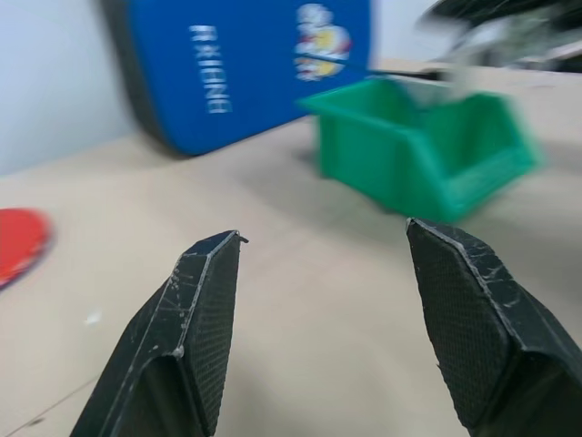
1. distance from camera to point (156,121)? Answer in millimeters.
About 387 mm.
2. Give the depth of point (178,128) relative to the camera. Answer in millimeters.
About 390 mm.
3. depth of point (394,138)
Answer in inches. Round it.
About 10 in.
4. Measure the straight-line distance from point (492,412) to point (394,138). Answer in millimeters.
About 211 mm.
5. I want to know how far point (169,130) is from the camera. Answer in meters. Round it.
About 0.39 m.
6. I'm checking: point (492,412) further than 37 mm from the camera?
Yes.
